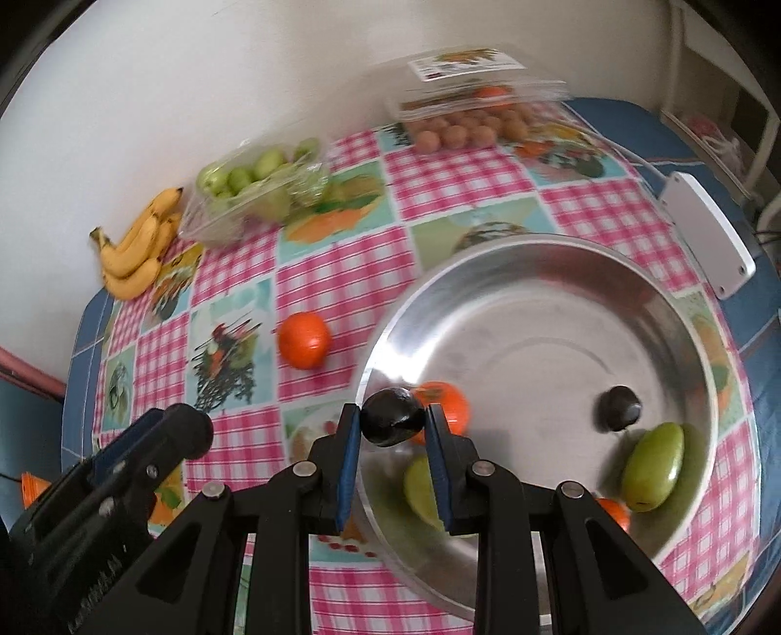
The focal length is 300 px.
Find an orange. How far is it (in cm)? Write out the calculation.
Pixel: (452, 406)
Opposite edges: (425, 382), (468, 423)
Size in pixels = √((468 − 425)² + (423 − 382)²) = 59 px
True size ≈ 3.2 cm
Distance from the camera = focal length × true size / size in pixels = 300 × 3.2 / 59 = 16.3 cm
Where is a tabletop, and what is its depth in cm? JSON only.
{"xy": [440, 185], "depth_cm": 24.2}
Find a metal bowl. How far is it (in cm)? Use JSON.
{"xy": [537, 273], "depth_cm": 17.8}
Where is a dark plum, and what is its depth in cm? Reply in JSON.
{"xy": [619, 408], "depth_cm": 13.0}
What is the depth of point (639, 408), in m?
0.12
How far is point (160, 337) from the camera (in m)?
0.28
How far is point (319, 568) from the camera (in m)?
0.16
